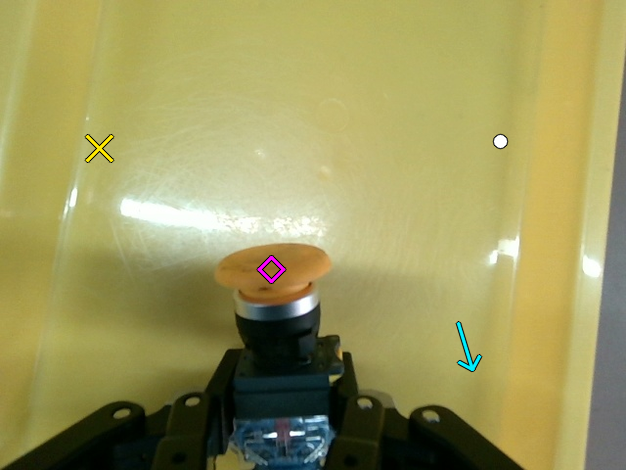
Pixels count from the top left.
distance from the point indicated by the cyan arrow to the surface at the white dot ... 12.0 cm
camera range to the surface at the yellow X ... 16.1 cm
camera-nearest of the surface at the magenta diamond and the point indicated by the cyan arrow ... the surface at the magenta diamond
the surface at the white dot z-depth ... 19.9 cm
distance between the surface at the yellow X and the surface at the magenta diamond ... 9.8 cm
